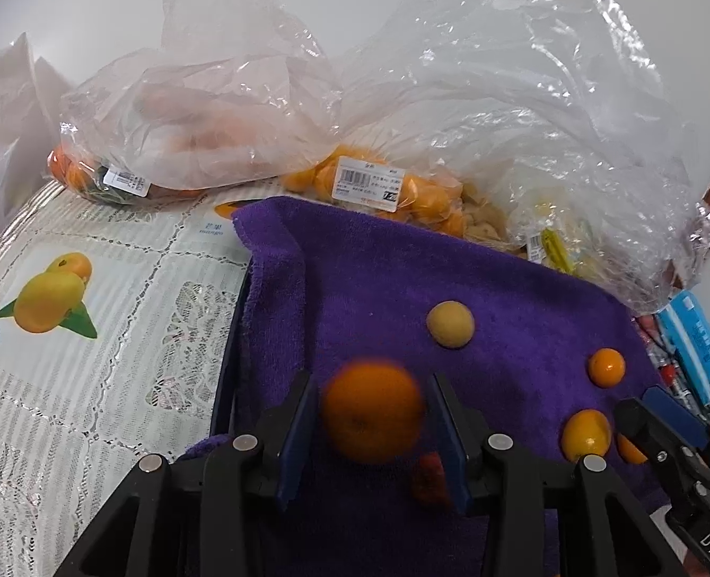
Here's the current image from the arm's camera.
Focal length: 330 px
I'd like to know the distance between pixel (545, 272) and pixel (317, 347).
(A) 10.5 centimetres
(B) 68.6 centimetres
(C) 19.6 centimetres
(D) 36.7 centimetres
(C) 19.6 centimetres
Which has the lower depth value, pixel (441, 331) or pixel (589, 352)?
(A) pixel (589, 352)
(B) pixel (441, 331)
(B) pixel (441, 331)
What's the range from the camera to pixel (351, 417)?
(A) 6.6 centimetres
(B) 10.2 centimetres
(C) 15.9 centimetres
(B) 10.2 centimetres
Determine whether pixel (392, 400) is located at a distance greater than 6.5 centimetres from the camera.
(A) Yes
(B) No
(A) Yes
